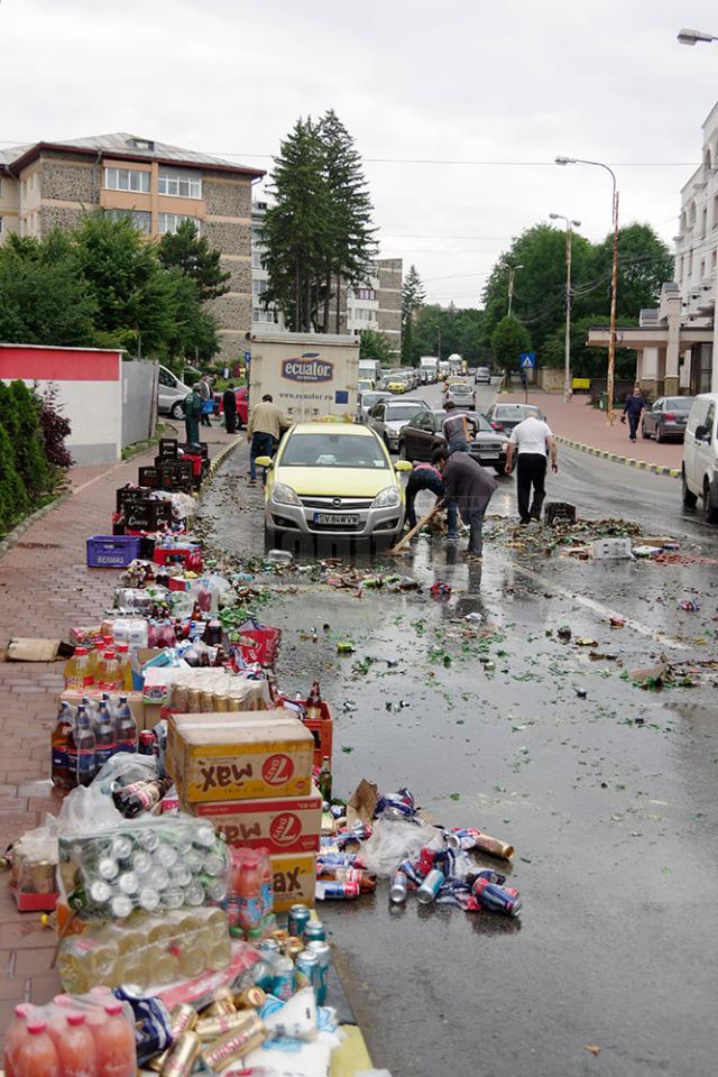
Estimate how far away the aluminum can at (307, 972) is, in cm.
412.5
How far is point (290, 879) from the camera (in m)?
4.855
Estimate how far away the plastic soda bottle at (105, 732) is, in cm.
612.1
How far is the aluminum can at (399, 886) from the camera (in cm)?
519.9
